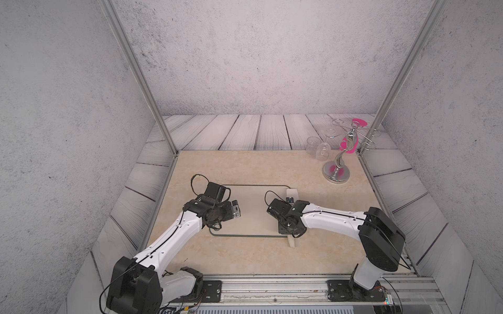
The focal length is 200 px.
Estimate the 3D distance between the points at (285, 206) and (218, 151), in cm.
69.6
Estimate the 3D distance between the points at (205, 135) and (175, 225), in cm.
75.4
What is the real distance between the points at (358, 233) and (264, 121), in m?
0.796
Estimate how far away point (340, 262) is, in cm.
81.7
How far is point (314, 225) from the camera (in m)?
0.586
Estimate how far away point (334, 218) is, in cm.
53.3
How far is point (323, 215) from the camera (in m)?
0.559
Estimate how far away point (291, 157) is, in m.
1.208
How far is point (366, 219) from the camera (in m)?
0.486
